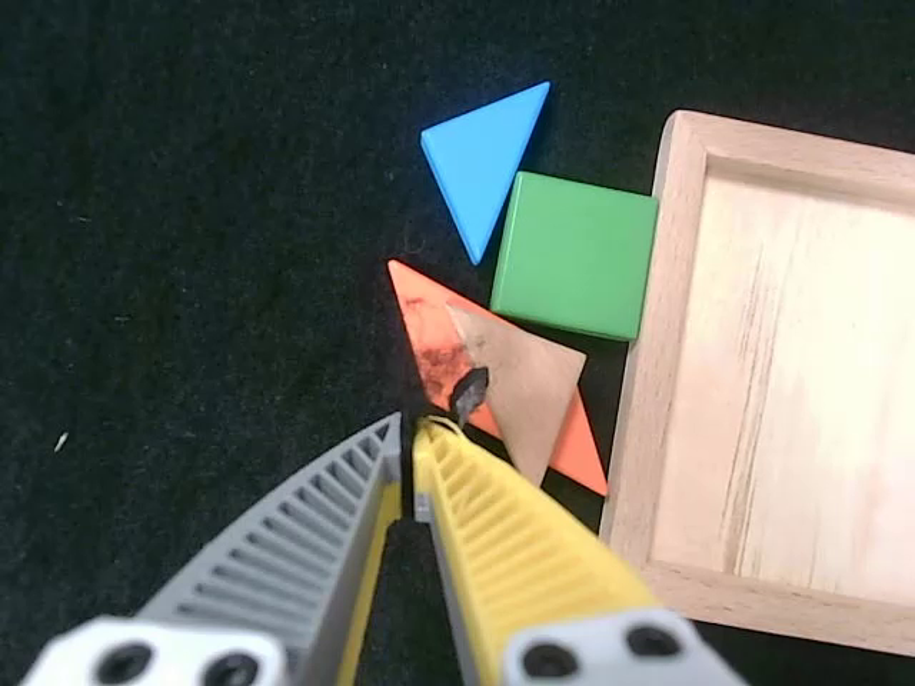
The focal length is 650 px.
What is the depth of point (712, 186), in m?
0.161
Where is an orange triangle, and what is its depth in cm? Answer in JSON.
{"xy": [426, 333], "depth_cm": 15.0}
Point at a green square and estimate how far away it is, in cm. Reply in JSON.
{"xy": [575, 253], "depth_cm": 15.3}
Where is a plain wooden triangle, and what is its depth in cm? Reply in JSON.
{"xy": [526, 385], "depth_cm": 14.3}
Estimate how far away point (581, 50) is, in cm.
16.2
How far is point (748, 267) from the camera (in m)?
0.159
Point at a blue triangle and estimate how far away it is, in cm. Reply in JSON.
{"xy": [486, 159], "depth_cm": 15.7}
